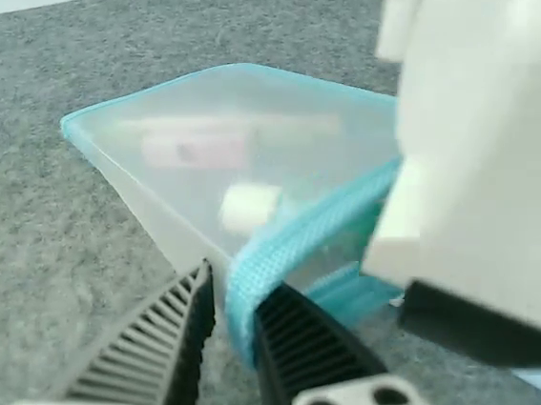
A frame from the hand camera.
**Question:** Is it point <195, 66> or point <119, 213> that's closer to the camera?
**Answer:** point <119, 213>

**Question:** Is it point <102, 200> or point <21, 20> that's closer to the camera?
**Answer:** point <102, 200>

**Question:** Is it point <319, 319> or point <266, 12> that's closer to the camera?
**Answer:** point <319, 319>

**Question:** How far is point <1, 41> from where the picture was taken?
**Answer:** 362 mm

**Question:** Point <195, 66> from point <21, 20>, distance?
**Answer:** 179 mm

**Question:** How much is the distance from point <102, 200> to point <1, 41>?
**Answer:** 215 mm

